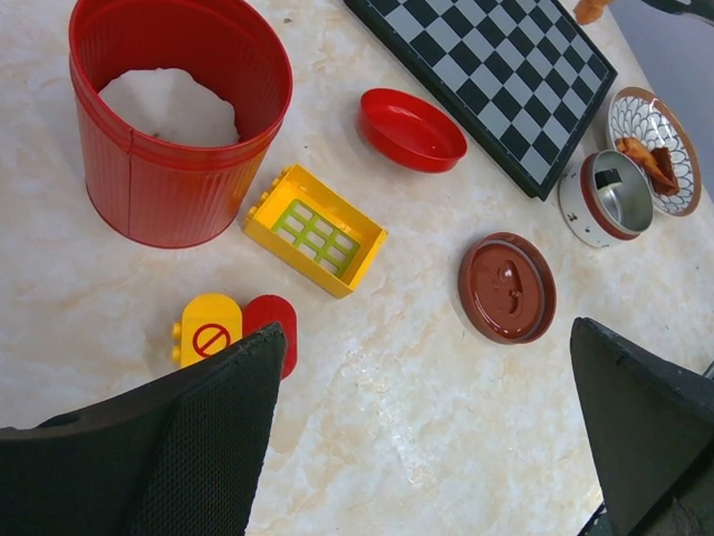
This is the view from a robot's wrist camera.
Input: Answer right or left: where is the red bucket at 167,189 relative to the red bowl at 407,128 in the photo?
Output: Left.
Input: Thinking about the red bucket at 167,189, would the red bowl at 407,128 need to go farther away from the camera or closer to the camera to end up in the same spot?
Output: Closer.
